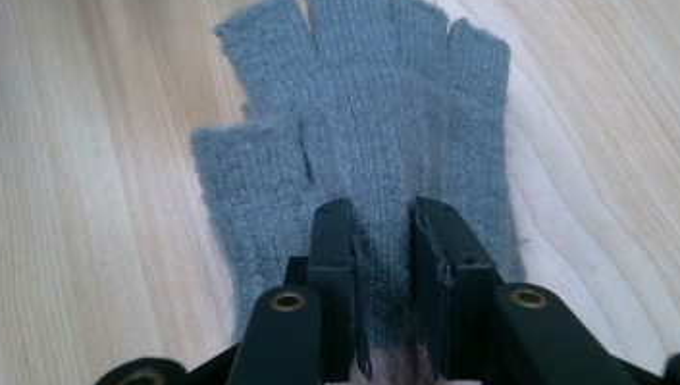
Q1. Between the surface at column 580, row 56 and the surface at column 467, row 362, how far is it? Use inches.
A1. About 6.0 in apart.

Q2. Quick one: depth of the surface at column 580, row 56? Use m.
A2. 0.173 m or so.

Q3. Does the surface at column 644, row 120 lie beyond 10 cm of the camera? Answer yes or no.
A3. Yes

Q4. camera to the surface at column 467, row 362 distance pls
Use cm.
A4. Roughly 7.6 cm.

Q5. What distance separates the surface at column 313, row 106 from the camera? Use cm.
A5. Approximately 12.1 cm.

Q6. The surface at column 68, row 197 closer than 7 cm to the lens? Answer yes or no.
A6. No

